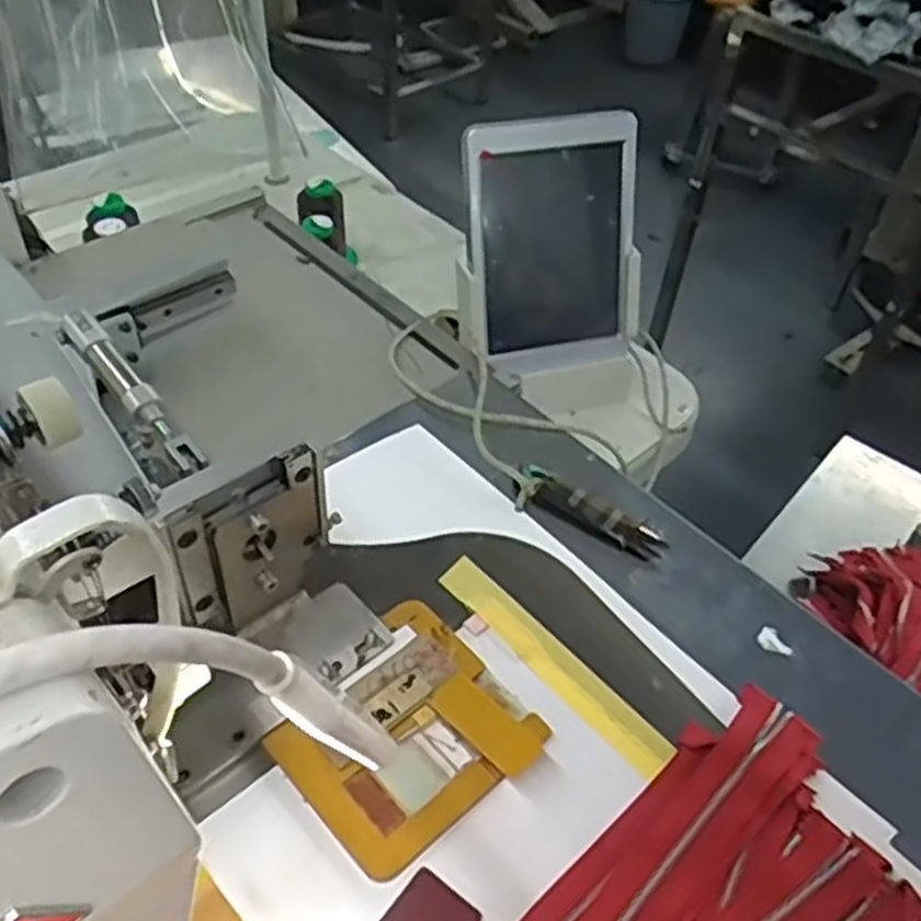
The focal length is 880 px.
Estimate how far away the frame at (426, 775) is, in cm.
44.3
